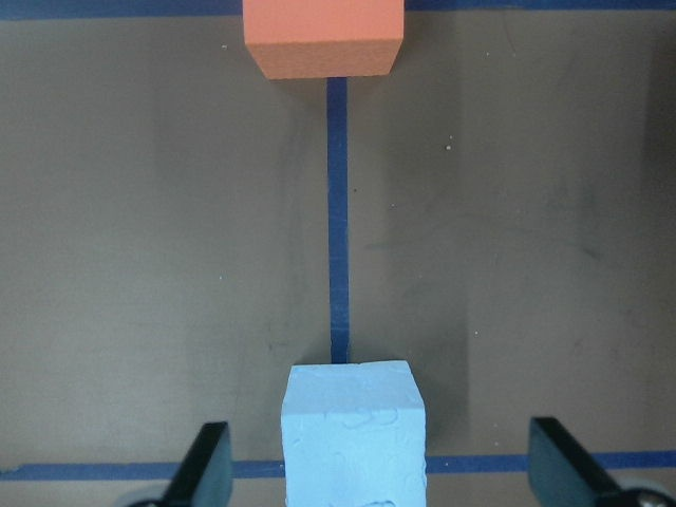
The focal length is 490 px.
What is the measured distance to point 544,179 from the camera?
9.64 inches

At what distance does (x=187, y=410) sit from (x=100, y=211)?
0.366 ft

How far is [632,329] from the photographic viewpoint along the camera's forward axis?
255mm

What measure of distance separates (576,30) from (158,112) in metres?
0.206

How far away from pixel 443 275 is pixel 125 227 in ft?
0.532

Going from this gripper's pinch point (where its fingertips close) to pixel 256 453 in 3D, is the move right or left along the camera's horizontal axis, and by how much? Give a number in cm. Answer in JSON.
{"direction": "left", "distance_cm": 5.7}

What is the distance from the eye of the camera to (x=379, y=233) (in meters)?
0.248

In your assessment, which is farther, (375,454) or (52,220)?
(52,220)

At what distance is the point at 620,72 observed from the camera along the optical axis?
0.238 meters

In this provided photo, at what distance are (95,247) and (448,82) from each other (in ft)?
0.635

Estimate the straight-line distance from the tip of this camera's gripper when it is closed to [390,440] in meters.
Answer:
0.045

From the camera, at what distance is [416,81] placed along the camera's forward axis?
0.239 meters

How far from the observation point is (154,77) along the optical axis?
0.780ft

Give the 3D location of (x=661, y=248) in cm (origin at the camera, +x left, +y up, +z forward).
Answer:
(-16.4, 0.2, 24.9)

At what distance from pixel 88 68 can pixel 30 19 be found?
0.035 metres

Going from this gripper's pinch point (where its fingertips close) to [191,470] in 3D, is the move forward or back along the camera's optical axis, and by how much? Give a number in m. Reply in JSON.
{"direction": "back", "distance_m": 0.043}

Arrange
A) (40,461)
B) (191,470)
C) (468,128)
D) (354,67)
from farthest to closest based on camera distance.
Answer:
1. (40,461)
2. (468,128)
3. (354,67)
4. (191,470)

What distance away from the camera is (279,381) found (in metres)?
0.257

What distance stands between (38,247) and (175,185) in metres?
0.077

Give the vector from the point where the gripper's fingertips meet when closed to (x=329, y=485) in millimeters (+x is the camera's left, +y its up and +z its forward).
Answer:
(16, -38, 42)

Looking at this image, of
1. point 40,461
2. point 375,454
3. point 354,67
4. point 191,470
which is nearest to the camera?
point 191,470

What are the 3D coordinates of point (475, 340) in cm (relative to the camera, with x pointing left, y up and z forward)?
(-7.0, -4.5, 25.5)

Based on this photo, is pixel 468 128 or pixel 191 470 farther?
pixel 468 128

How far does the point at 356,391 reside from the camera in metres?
0.216

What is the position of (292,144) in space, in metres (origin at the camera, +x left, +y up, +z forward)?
(0.024, 0.054, 0.242)

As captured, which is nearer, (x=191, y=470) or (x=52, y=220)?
(x=191, y=470)

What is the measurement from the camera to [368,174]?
0.801 feet
